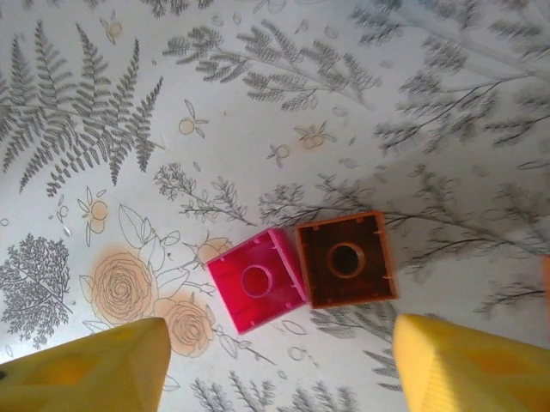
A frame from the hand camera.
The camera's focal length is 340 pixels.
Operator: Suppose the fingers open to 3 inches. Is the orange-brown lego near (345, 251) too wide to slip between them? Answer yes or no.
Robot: No.
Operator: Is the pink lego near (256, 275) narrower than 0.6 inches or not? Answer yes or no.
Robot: No.
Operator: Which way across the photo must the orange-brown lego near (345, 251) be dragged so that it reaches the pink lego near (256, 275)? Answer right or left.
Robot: Left.
